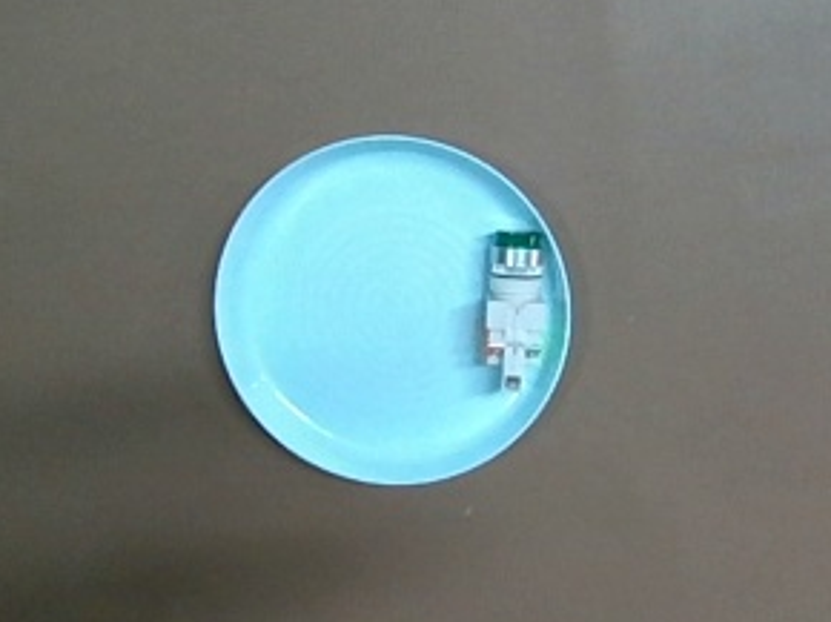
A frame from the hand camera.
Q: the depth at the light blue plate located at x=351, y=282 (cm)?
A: 58.5 cm
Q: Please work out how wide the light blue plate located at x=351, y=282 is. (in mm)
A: 184 mm
